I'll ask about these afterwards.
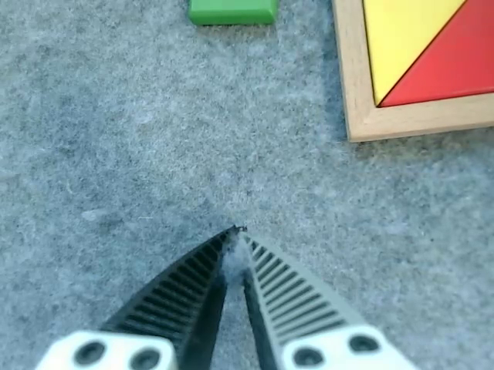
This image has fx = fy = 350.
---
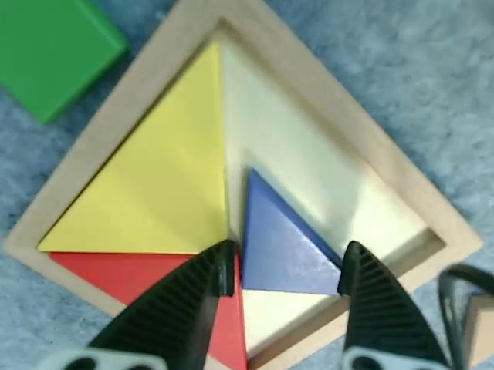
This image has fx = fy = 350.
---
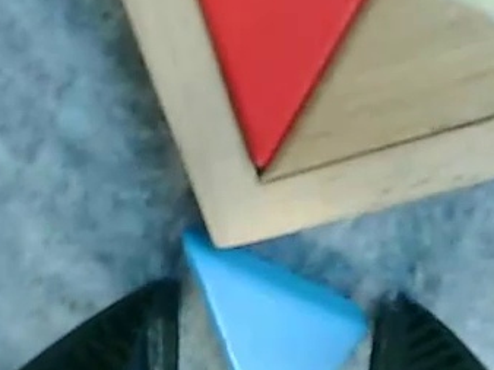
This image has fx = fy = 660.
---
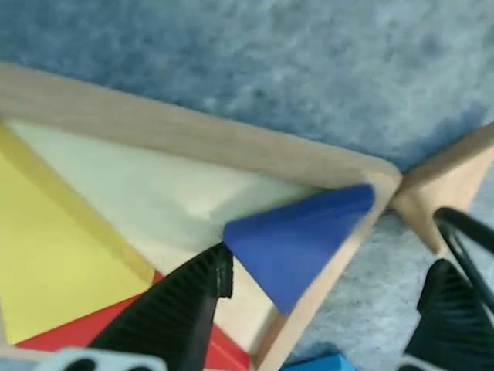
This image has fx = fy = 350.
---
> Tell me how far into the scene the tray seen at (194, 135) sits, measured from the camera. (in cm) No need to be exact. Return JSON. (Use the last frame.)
{"value_cm": 9}
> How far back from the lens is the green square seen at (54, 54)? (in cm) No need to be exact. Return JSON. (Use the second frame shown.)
{"value_cm": 9}
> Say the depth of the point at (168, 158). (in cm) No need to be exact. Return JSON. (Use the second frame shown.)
{"value_cm": 11}
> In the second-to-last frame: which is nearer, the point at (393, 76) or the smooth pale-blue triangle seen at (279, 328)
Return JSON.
{"value": "point at (393, 76)"}
